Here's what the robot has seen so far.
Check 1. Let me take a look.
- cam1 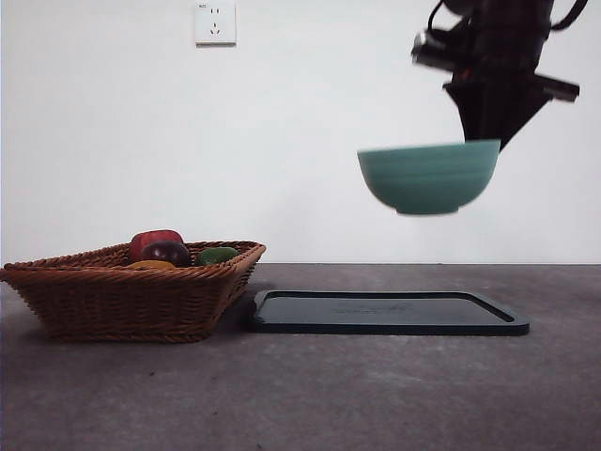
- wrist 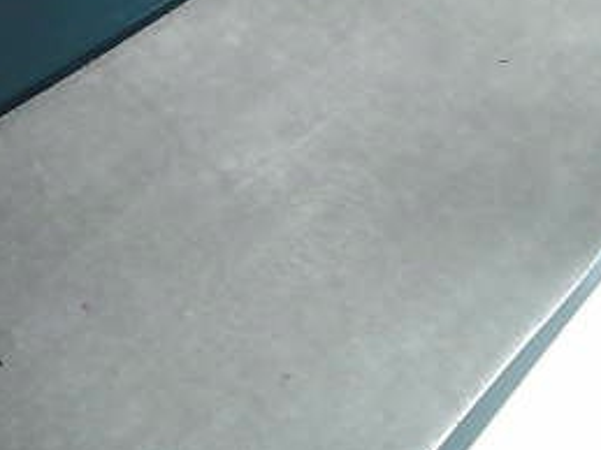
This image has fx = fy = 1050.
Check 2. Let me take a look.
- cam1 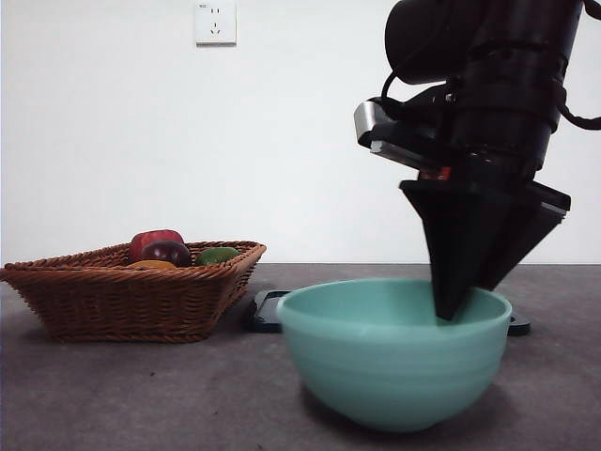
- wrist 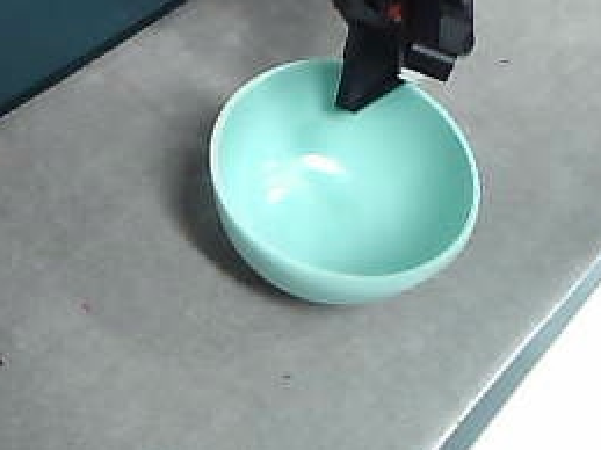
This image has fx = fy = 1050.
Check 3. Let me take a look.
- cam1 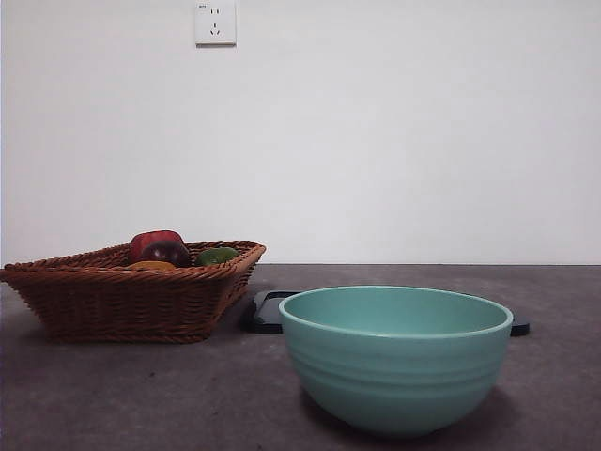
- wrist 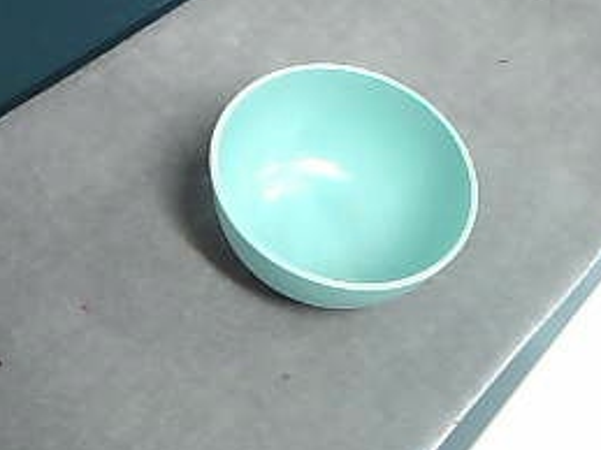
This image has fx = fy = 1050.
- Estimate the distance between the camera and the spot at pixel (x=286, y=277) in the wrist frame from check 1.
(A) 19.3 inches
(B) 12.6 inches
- (A) 19.3 inches
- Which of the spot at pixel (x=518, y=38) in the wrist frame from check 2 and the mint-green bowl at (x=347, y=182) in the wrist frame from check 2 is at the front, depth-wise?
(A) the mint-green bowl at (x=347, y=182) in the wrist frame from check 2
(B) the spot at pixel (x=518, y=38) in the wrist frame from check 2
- (A) the mint-green bowl at (x=347, y=182) in the wrist frame from check 2
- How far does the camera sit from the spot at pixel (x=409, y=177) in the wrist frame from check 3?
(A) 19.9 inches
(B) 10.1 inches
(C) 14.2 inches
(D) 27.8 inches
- (A) 19.9 inches
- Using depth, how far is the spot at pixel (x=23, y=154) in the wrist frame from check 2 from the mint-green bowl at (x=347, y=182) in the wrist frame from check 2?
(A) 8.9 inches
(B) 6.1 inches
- (B) 6.1 inches
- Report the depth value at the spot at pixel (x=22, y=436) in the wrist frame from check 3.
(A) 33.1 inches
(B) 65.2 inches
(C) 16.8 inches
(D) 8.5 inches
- (C) 16.8 inches
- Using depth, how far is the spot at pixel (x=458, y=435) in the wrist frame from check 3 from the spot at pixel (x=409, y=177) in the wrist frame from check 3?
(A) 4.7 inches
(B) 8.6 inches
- (A) 4.7 inches
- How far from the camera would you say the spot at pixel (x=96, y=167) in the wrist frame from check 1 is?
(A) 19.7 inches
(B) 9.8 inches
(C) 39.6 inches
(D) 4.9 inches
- (A) 19.7 inches
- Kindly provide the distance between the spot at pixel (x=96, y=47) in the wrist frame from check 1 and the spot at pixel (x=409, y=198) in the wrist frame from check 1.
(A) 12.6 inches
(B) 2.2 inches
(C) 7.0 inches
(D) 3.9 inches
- (C) 7.0 inches
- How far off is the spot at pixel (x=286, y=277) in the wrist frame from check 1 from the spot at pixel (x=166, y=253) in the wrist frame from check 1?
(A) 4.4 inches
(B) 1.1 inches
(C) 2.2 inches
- (C) 2.2 inches
